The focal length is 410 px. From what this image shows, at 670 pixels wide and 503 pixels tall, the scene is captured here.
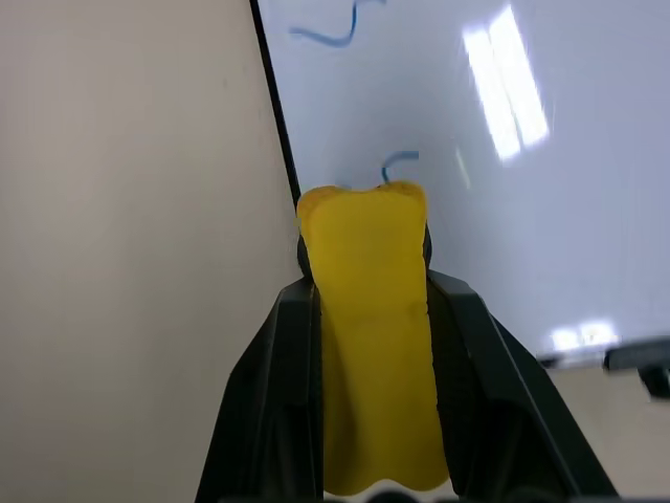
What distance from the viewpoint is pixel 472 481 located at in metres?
0.067

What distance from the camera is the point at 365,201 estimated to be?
89 mm

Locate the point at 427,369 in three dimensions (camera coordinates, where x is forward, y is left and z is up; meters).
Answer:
(0.080, -0.019, -0.023)

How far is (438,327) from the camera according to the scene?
3.14 inches

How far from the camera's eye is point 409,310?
0.272ft

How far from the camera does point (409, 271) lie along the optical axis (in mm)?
86

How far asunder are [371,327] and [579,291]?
0.127m

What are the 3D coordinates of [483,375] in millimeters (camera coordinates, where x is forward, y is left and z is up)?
(63, -23, -19)

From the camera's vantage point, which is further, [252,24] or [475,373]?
[252,24]

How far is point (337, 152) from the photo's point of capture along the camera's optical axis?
201 millimetres

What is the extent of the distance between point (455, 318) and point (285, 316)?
3.0cm

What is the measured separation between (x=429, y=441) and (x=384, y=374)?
0.015 meters

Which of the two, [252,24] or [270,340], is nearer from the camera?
[270,340]

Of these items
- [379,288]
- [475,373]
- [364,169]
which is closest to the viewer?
[475,373]

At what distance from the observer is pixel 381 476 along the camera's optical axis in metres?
0.076

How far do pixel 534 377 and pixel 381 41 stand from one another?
176 millimetres

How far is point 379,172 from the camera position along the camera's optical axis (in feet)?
0.639

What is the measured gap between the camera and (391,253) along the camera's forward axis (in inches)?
3.41

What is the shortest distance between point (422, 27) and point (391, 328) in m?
0.160

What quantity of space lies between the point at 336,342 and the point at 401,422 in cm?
1.9

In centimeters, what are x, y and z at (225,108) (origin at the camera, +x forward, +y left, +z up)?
(21.2, 5.3, 7.3)

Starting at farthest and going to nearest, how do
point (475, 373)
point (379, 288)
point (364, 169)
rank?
point (364, 169), point (379, 288), point (475, 373)

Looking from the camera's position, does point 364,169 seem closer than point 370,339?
No
